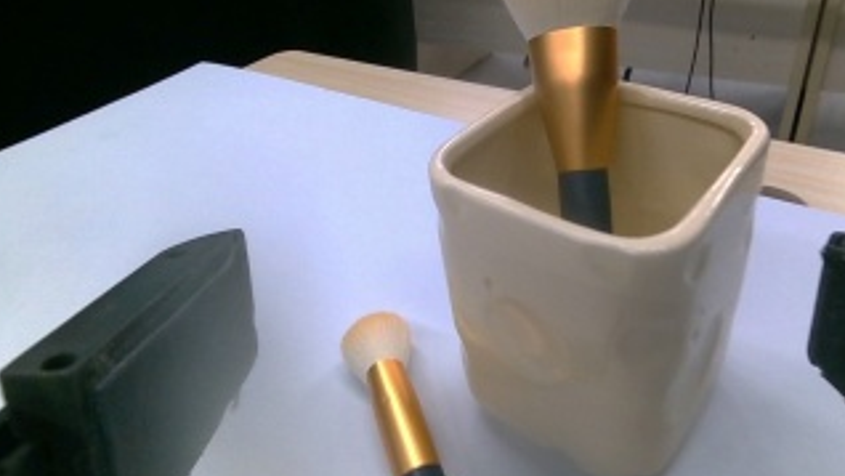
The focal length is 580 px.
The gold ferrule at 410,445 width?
Approximately 16 mm.
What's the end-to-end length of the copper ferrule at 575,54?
I'd guess 45 mm.
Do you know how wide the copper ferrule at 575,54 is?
Around 25 mm, I'd say.
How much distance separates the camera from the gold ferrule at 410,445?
Close to 199 mm.
